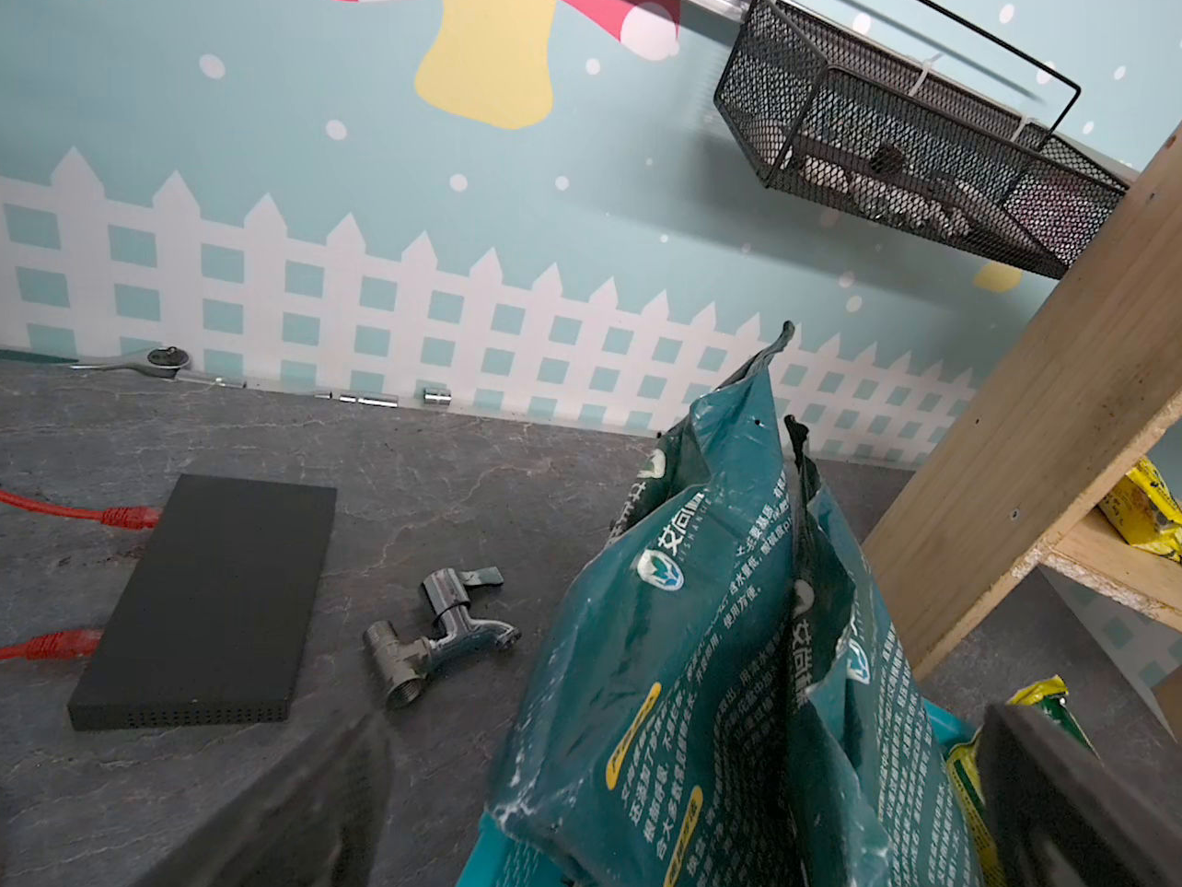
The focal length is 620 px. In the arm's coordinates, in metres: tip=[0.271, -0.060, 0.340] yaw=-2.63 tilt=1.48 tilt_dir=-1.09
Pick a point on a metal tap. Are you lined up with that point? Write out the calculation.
Metal tap: pixel (437, 636)
Where the gripper would land if lowered vertically: below the image
Error right in the image ≈ -0.064 m
Error up in the image ≈ 0.237 m
Image right, in the arm's axes = (cos(yaw), sin(yaw)) = (cos(-2.63), sin(-2.63)) = (-0.872, -0.490)
Image up, in the arm's axes = (-sin(yaw), cos(yaw)) = (0.490, -0.872)
Move = error right × image right + error up × image up = -0.064 × (-0.872, -0.490) + 0.237 × (0.490, -0.872) = (0.172, -0.175) m
Target = tip + move = (0.271, -0.060) + (0.172, -0.175) = (0.443, -0.235) m
Distance to move = √(0.172² + (-0.175)²) = 0.245 m
Lined up (within 0.02 m)? 0.245 ≥ 0.02, so no
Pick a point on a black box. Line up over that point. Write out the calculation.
Black box: pixel (210, 598)
Where the gripper would land if lowered vertically: below the image
Error right in the image ≈ -0.200 m
Error up in the image ≈ 0.208 m
Image right, in the arm's axes = (cos(yaw), sin(yaw)) = (cos(-2.63), sin(-2.63)) = (-0.872, -0.490)
Image up, in the arm's axes = (-sin(yaw), cos(yaw)) = (0.490, -0.872)
Move = error right × image right + error up × image up = -0.200 × (-0.872, -0.490) + 0.208 × (0.490, -0.872) = (0.276, -0.083) m
Target = tip + move = (0.271, -0.060) + (0.276, -0.083) = (0.547, -0.143) m
Distance to move = √(0.276² + (-0.083)²) = 0.288 m
Already lined up (within 0.02 m)? 0.288 ≥ 0.02, so no
